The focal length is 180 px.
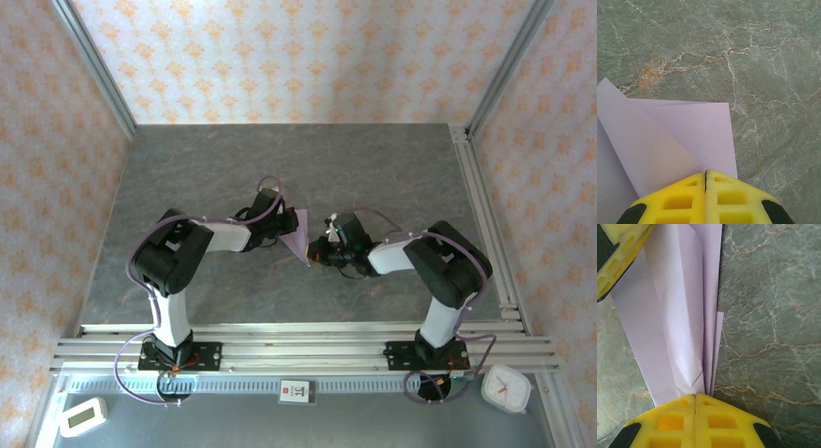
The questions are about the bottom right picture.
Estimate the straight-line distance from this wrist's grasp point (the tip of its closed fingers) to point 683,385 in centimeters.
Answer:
1.4

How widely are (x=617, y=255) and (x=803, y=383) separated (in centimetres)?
9.2

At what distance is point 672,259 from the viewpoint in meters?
0.094

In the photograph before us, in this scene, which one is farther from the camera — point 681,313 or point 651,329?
point 651,329

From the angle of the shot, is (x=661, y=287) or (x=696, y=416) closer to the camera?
(x=696, y=416)

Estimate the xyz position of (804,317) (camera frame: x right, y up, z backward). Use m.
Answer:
(0.031, 0.006, -0.062)

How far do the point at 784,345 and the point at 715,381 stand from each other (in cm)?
3.8

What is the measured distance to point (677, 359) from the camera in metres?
0.102

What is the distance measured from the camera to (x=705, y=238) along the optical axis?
8.8 centimetres

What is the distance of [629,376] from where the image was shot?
16.4cm

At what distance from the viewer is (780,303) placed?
67 mm

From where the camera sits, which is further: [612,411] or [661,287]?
[612,411]

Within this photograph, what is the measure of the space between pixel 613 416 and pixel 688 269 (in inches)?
7.77

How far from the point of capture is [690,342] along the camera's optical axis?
0.300 ft

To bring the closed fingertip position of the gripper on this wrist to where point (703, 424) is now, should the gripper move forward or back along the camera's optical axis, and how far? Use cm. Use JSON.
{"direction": "back", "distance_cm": 3.0}

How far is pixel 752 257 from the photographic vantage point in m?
0.074

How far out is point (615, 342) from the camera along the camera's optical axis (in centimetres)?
18.5

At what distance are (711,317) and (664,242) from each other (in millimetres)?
48

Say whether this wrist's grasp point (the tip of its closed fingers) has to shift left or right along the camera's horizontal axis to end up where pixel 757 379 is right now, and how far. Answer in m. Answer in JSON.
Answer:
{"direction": "right", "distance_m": 0.025}

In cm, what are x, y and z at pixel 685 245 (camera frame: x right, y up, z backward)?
(-1.2, 4.5, -8.9)

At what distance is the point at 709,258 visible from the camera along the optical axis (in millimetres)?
87

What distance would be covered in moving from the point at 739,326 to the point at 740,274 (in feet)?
0.072

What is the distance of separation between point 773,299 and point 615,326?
0.543ft

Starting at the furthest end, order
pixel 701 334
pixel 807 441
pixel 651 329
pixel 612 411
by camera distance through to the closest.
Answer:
1. pixel 612 411
2. pixel 651 329
3. pixel 701 334
4. pixel 807 441

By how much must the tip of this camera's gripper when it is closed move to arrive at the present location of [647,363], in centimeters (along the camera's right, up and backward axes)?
(-4.0, 1.4, -4.0)

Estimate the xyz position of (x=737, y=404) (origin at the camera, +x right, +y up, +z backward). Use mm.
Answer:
(13, -30, -83)

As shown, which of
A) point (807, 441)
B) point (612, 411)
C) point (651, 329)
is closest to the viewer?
point (807, 441)
